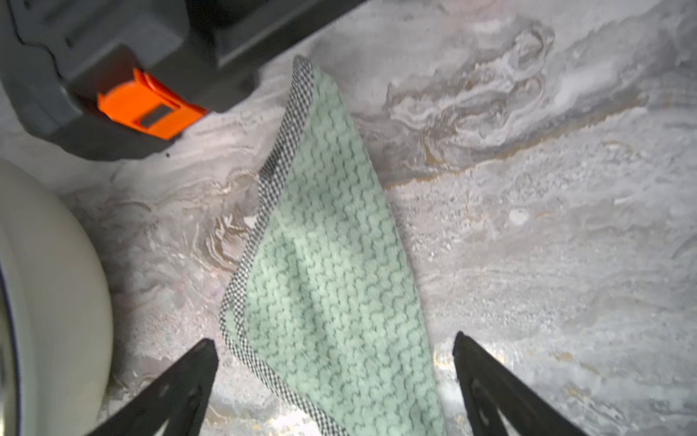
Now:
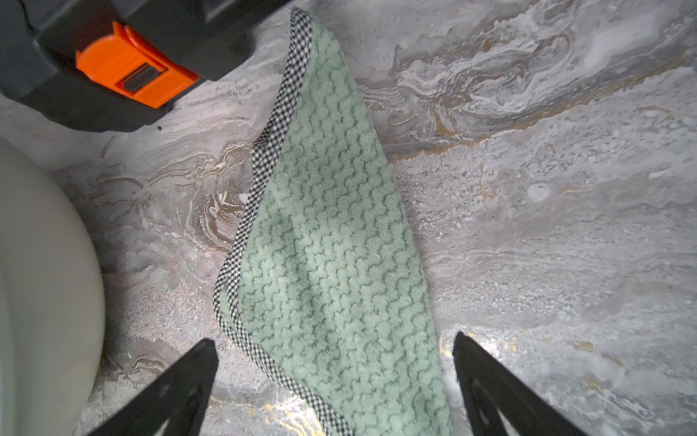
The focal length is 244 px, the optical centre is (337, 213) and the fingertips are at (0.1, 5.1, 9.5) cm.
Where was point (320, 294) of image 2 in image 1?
[322, 312]
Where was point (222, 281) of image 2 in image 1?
[228, 300]
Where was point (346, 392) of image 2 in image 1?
[347, 406]
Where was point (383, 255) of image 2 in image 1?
[380, 276]
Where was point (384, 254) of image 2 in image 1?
[381, 275]
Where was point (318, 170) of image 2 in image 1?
[319, 197]
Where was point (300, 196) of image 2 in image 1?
[302, 221]
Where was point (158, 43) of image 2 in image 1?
[174, 87]
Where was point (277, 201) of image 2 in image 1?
[281, 226]
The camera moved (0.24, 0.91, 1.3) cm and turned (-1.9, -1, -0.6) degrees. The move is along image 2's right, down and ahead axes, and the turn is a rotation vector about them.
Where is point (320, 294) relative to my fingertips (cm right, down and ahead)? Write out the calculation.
Match in image 1: (322, 312)
Lens distortion: small
Without the rotation = (322, 312) rotated by (1.9, 1, 0.6) degrees = (325, 302)
Shift in y = 302 - 294 = 8 px, too small to triangulate
Depth: about 16.0 cm
Right of the camera: about -1.1 cm
Down from the camera: about 5.0 cm
Offset = (right, down, depth) - fingertips = (-1.1, 5.0, 16.0) - (0.1, 5.1, 9.5) = (-1.2, -0.1, 6.5) cm
If I closed now, would that point be between the fingertips? no
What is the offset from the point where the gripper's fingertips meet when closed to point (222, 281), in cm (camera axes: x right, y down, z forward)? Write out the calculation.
Match in image 1: (228, 300)
Lens distortion: small
Without the rotation = (228, 300) rotated by (1.9, 1, 0.6) degrees = (233, 289)
Shift in x = 233 - 222 = 11 px
Pixels from centre = 233 - 337 = -104 px
Depth = (focal length * move right - pixels from centre * move ahead) / shift = (244 * 0.24 - (-104) * 1.3) / 11 = (58.56 - (-135.2)) / 11 = 193.76 / 11 = 17.6 cm
Right of the camera: about -8.3 cm
Down from the camera: about 4.5 cm
Offset = (right, down, depth) - fingertips = (-8.3, 4.5, 17.6) - (0.1, 5.1, 9.5) = (-8.4, -0.6, 8.1) cm
If I closed now, would that point be between the fingertips? no
